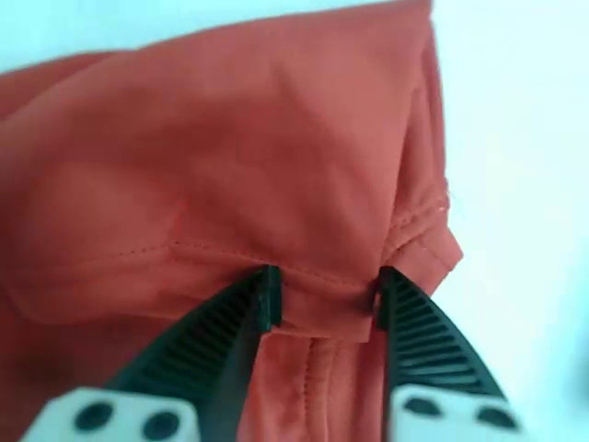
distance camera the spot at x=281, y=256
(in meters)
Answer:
~0.132 m
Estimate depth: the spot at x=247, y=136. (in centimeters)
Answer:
~12.0 cm
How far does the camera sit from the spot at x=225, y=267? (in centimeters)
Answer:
~13.2 cm
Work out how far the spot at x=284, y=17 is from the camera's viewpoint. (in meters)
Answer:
~0.115 m
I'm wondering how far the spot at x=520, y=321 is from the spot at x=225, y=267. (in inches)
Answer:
~4.0 in
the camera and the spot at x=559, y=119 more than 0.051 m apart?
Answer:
Yes
